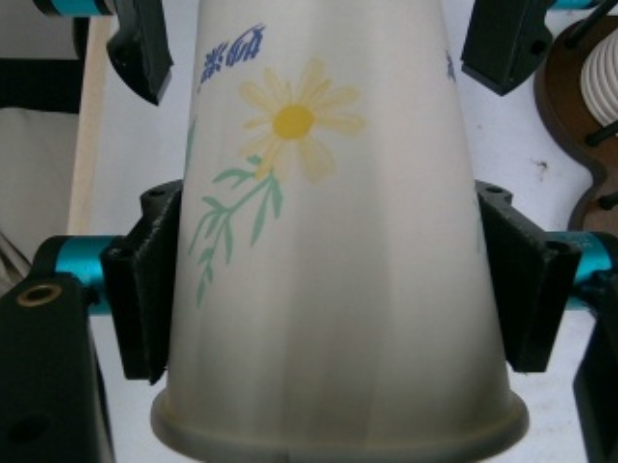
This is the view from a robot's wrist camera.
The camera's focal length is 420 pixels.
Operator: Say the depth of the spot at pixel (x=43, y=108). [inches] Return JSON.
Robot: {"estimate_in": 16.6}
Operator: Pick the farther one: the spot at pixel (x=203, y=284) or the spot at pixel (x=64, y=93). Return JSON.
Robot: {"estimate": "spot at pixel (x=64, y=93)"}
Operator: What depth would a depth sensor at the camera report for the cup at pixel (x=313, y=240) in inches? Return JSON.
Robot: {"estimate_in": 2.4}
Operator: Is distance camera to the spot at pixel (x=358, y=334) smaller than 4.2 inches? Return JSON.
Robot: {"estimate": true}
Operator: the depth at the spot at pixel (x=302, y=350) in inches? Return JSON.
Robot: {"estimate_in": 2.4}
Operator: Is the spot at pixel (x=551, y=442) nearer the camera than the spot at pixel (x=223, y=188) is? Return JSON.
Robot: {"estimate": false}
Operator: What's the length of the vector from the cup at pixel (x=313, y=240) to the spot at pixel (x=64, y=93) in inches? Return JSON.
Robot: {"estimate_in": 18.7}
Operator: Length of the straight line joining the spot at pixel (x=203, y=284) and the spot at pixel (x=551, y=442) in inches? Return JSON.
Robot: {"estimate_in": 9.1}
